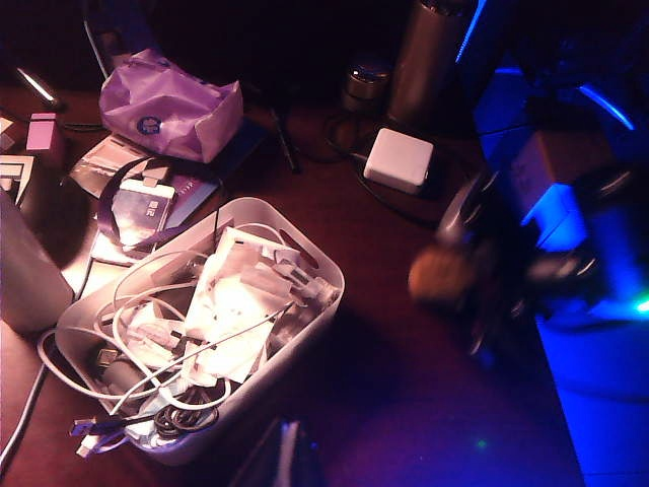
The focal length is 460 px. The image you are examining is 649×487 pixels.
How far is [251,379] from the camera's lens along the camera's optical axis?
38.1 centimetres

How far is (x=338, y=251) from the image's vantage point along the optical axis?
21.72 inches

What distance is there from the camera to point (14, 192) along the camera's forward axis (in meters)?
0.483

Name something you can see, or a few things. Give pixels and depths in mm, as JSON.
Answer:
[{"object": "purple bag", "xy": [166, 100], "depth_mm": 519}, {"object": "translucent box", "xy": [260, 376], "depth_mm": 393}]

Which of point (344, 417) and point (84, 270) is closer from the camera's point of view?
point (344, 417)

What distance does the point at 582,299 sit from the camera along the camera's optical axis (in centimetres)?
35.3

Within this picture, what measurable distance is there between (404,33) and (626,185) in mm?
383

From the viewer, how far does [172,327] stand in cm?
41.9

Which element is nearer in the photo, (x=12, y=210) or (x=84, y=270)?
(x=12, y=210)

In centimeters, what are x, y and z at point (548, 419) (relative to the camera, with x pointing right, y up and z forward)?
(22.2, -18.0, 47.7)

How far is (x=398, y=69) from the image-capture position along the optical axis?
0.617 metres

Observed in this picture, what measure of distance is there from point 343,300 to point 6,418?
33.4 cm

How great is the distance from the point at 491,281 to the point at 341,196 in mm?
249

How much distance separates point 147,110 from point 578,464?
58.9 cm

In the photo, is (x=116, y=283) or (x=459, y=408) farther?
(x=459, y=408)

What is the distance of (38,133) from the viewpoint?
0.532 metres

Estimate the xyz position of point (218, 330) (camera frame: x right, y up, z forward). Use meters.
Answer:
(-0.102, -0.076, 0.411)

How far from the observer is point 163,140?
1.752 feet
